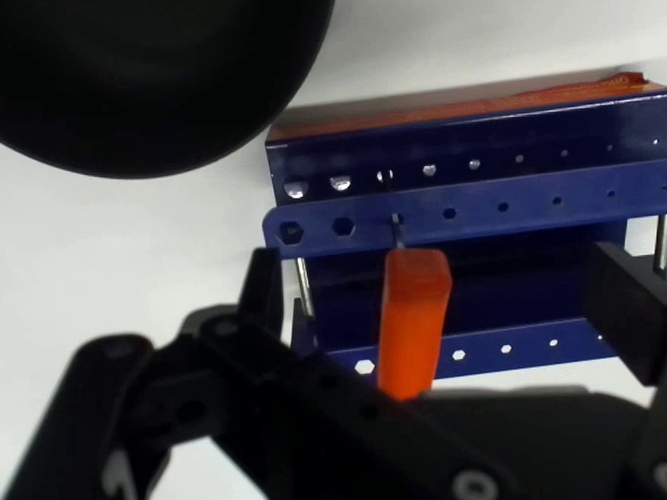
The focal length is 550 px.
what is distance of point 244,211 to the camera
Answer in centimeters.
31.2 cm.
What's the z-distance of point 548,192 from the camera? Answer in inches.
8.8 in.
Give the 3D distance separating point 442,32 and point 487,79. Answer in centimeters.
3.4 cm.
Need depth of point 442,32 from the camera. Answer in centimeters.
27.9 cm.
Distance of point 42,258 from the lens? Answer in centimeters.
31.6 cm.
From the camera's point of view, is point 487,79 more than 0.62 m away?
No.
